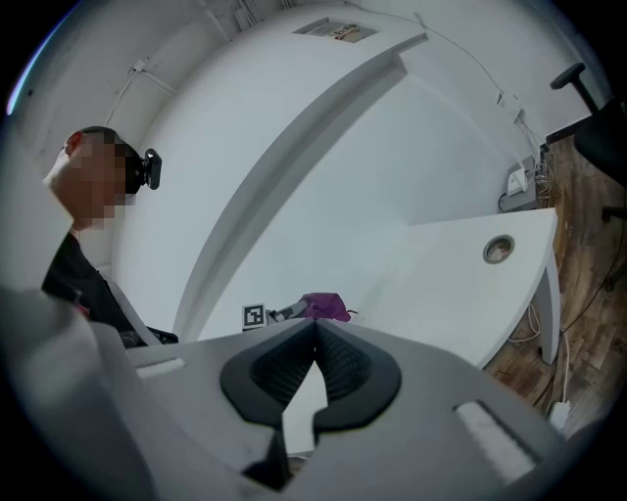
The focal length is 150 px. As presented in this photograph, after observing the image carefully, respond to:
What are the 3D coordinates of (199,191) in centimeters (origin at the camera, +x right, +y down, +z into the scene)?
(-59.2, -27.4, 61.2)

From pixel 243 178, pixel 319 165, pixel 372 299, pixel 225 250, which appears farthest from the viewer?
pixel 225 250

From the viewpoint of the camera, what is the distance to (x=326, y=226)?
2.228 feet

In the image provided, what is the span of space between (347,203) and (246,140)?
55.2 centimetres

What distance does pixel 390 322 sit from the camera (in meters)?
0.327

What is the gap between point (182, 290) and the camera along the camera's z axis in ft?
2.184

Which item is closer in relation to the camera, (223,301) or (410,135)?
(410,135)

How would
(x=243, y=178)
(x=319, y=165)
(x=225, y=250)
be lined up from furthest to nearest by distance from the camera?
1. (x=225, y=250)
2. (x=319, y=165)
3. (x=243, y=178)

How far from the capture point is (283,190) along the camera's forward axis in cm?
69.5

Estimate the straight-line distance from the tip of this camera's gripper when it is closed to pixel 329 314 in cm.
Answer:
31.8

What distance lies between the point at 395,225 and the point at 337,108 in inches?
27.26

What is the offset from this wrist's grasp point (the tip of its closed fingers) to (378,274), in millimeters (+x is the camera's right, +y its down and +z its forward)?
(270, 71, 486)

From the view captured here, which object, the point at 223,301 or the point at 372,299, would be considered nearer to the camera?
the point at 372,299

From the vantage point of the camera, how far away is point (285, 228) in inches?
27.76

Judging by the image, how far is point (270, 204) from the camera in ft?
2.324

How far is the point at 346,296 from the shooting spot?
68.7cm

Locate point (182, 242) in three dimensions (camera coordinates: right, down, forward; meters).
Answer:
(-0.728, -0.016, 0.647)

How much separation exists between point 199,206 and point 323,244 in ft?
2.129

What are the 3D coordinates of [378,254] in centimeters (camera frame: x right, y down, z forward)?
(28.9, 4.5, 65.7)

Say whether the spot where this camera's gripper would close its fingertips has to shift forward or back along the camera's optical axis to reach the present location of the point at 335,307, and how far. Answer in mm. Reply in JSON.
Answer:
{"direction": "forward", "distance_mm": 289}

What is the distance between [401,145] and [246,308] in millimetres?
937

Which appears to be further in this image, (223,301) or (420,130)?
(223,301)

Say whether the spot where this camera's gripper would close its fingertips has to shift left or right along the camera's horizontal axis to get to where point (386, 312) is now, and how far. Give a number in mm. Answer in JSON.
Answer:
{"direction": "right", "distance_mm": 203}

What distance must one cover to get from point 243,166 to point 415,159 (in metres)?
0.819

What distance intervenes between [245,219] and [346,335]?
2.564ft

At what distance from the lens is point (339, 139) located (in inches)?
25.21

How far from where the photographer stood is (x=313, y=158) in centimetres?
66.5
